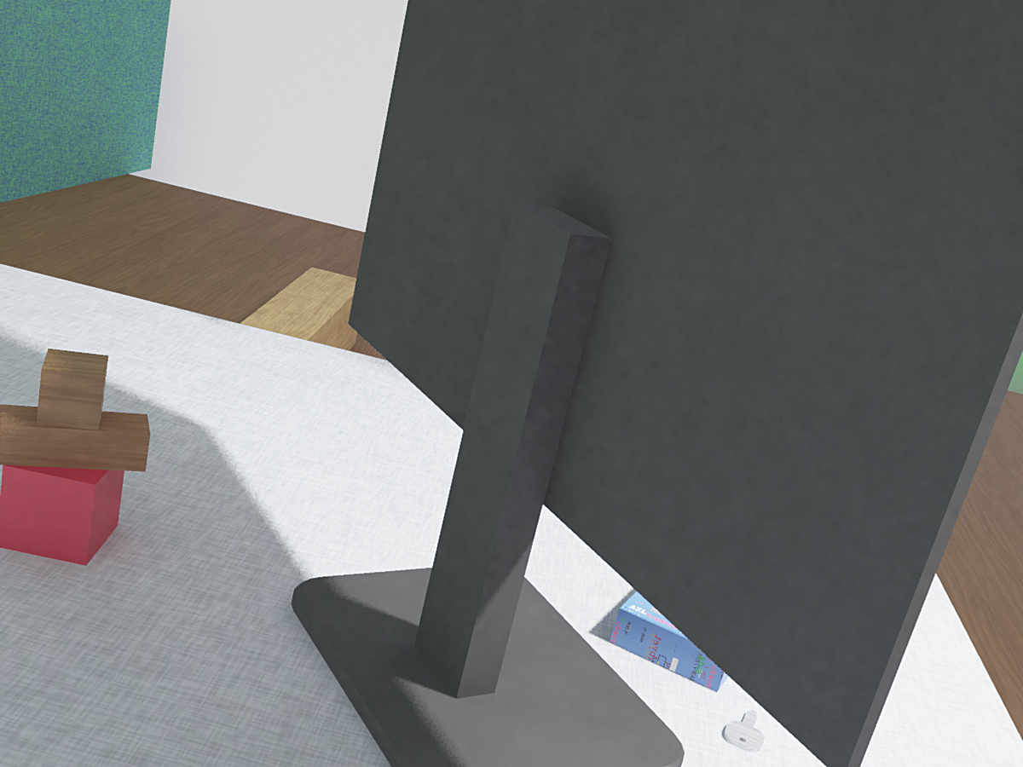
Give me the depth of the cube near (59,510). Measure in cm. Roughly is fine. 70
Give me the depth of the key near (745,733). Measure in cm. Roughly is fine. 69
Pixel (1010,312) or pixel (29,24): which one is farther away from the camera? pixel (29,24)
